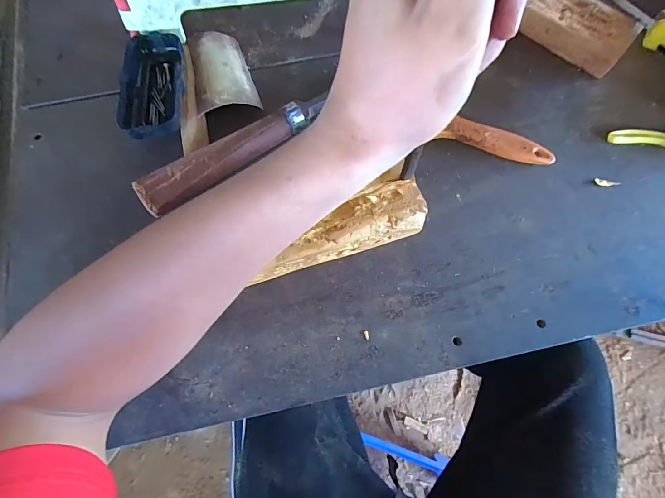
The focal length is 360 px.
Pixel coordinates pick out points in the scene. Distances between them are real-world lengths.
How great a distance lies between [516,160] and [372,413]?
814mm

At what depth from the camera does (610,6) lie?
1.187ft

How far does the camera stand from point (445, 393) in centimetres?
96.1

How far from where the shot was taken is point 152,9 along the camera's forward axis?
32.8 cm

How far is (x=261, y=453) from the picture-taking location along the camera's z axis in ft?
1.271

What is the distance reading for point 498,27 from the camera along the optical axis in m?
0.142

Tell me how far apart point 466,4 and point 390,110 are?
0.142 feet

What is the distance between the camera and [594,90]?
1.166ft

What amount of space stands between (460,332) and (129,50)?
395 mm

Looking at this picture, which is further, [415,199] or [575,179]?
[575,179]

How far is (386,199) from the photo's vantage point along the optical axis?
27.5 cm

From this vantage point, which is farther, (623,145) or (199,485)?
(199,485)

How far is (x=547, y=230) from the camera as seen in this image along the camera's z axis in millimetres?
310

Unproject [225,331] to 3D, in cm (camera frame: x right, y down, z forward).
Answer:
(-8.4, 6.5, 28.2)

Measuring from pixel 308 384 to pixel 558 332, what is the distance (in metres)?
0.201

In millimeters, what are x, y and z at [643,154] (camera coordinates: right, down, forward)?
(288, -88, 330)

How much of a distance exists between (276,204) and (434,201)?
0.616ft

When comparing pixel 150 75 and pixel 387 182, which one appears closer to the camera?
pixel 387 182

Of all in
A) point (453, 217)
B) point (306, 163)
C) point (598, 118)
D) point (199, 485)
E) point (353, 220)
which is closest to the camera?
point (306, 163)

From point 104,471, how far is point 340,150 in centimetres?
20.2

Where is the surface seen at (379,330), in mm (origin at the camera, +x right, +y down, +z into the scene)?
(38, 65, 283)

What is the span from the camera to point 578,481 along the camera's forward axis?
43.0 cm

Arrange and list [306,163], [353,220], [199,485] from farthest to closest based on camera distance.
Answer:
[199,485] → [353,220] → [306,163]
